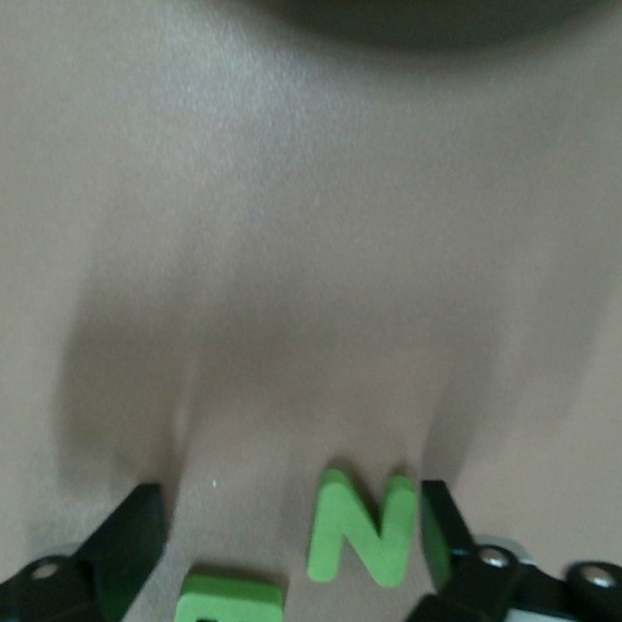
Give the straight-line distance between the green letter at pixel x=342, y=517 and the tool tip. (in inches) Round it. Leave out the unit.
1
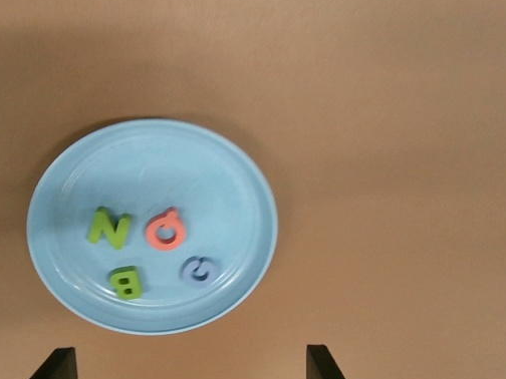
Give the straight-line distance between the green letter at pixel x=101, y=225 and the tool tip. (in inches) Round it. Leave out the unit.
7
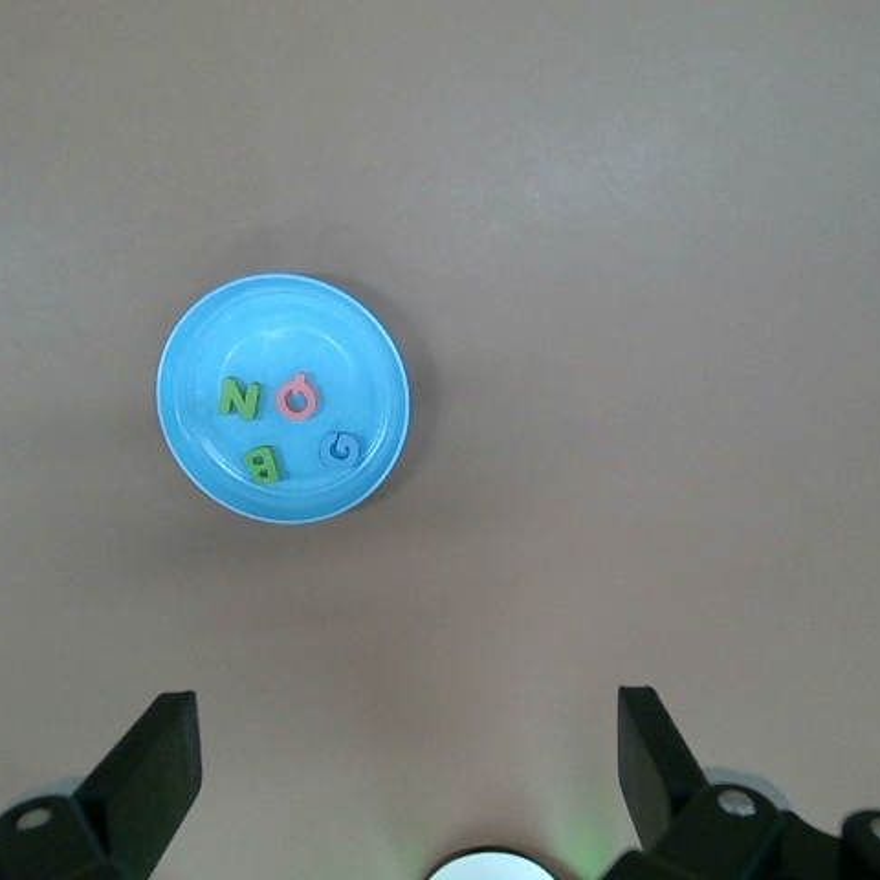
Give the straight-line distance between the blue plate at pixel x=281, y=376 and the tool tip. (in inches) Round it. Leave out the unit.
17
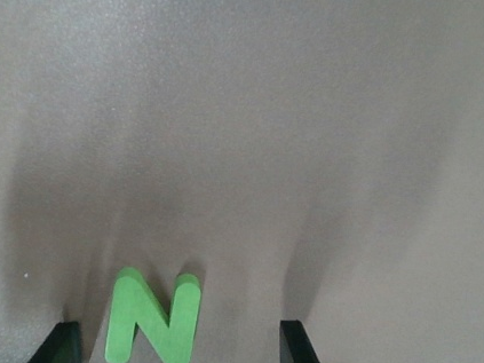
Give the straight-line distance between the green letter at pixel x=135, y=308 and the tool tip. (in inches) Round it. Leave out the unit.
1
